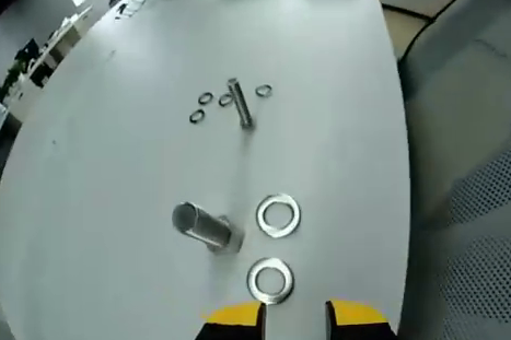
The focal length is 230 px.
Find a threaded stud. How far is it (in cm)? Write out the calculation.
Position in the image: (201, 227)
Endpoints: (201, 242), (212, 215)
Apparent size = √((212 − 201)² + (242 − 215)²) = 29 px
Physical size ≈ 1.8 cm
Depth = focal length × physical size ÷ apparent size = 230 × 1.8 ÷ 29 = 14.3 cm
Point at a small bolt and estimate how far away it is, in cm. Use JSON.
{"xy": [241, 105], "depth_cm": 18.3}
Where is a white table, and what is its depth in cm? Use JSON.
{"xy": [102, 261], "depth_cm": 18.3}
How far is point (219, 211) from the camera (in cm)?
19.2
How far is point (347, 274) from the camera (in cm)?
16.8
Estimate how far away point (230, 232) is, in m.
0.170
